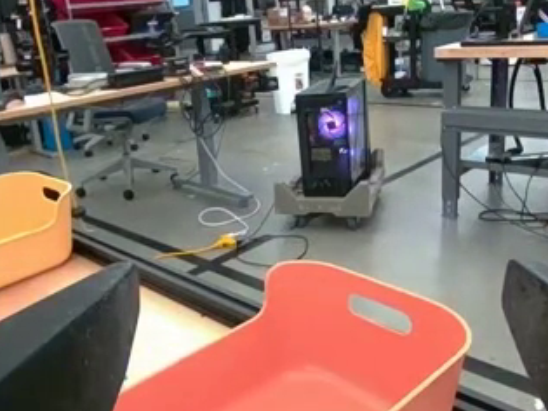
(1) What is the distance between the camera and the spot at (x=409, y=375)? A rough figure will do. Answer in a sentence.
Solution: The camera depth at the spot at (x=409, y=375) is 33 centimetres.
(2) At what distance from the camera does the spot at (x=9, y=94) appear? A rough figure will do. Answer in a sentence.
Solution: The distance between the camera and the spot at (x=9, y=94) comes out to 228 centimetres.
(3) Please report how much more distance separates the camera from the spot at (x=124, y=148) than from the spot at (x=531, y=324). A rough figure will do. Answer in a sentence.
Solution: The range offset of the spot at (x=124, y=148) beyond the spot at (x=531, y=324) is 329 centimetres.
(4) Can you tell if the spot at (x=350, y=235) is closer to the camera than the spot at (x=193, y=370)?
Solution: Nope
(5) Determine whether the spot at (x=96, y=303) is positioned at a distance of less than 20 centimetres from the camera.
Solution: Yep
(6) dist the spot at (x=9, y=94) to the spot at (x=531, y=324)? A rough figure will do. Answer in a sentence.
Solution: Measured point to point, the spot at (x=9, y=94) and the spot at (x=531, y=324) are 250 centimetres apart.
